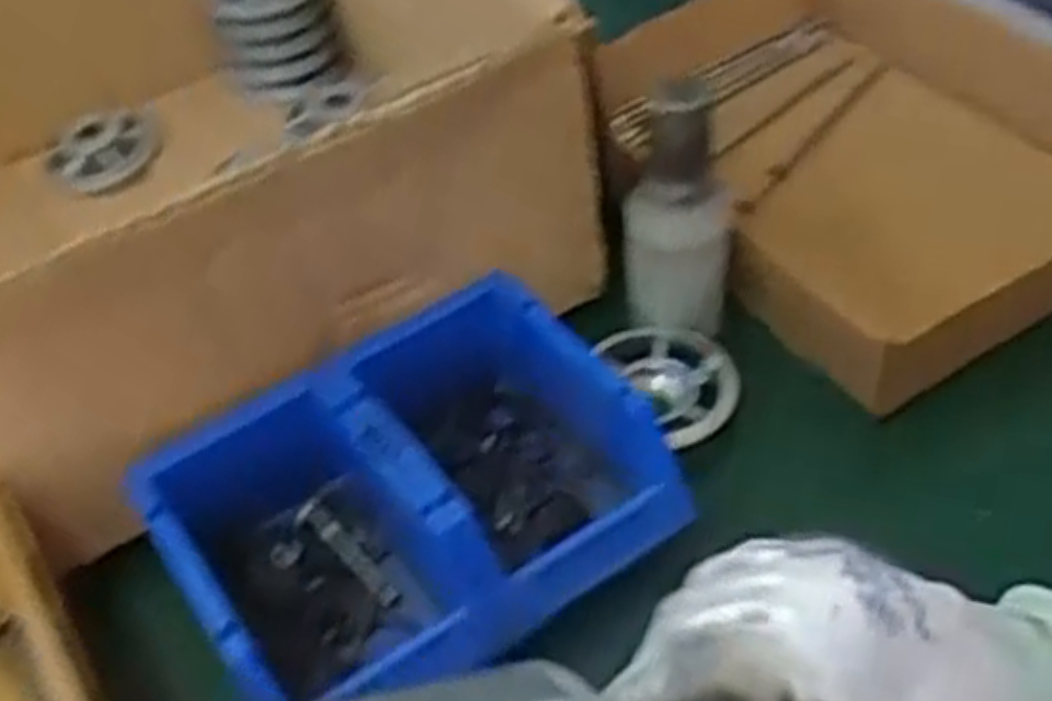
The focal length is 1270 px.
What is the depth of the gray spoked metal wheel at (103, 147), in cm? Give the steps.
Edge pixels: (46, 171), (158, 129)
Real span ~ 7.7 cm
Apparent span = sqrt((158 - 46)**2 + (171 - 129)**2) = 120 px
Depth = focal length * real span / apparent span = 1270 * 7.7 / 120 = 81.5 cm
